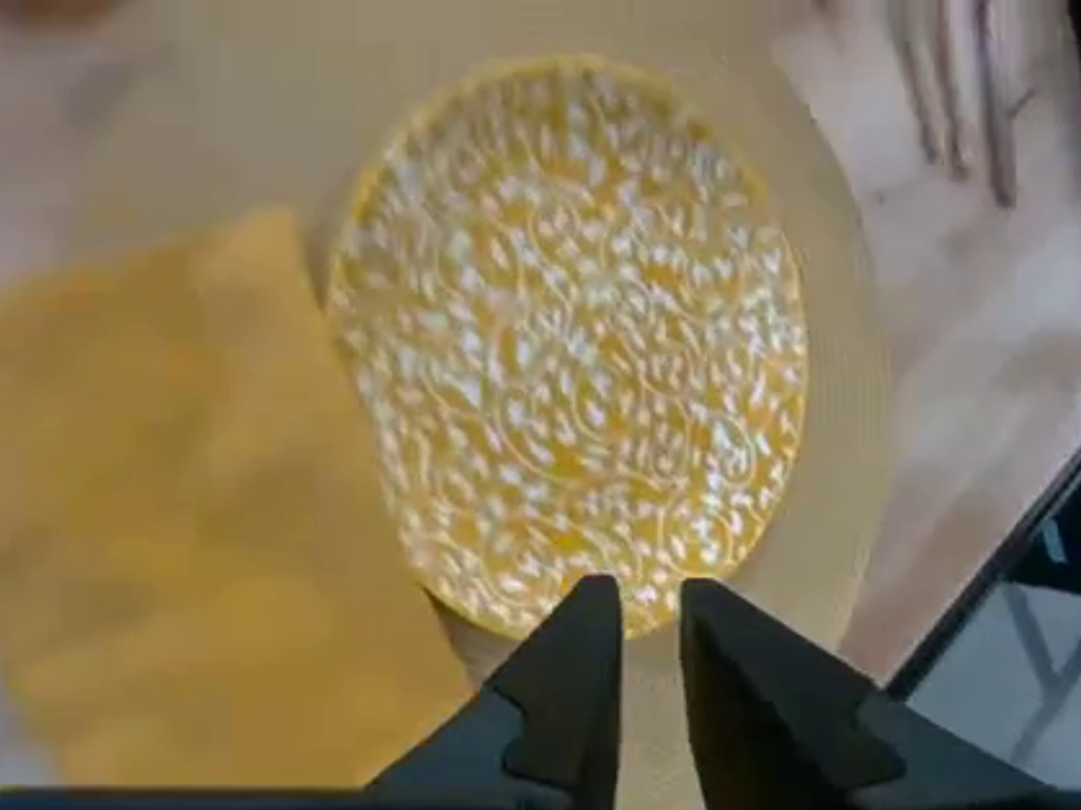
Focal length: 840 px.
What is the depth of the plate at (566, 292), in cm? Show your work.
Physical size ≈ 21.9 cm
Edge pixels: (496, 67), (664, 623)
Size in the image = √((664 − 496)² + (623 − 67)²) = 581 px
Depth = focal length × physical size / size in the image = 840 × 21.9 / 581 = 31.7 cm
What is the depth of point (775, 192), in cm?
37.9
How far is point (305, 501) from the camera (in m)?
0.268
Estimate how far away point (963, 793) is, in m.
0.057
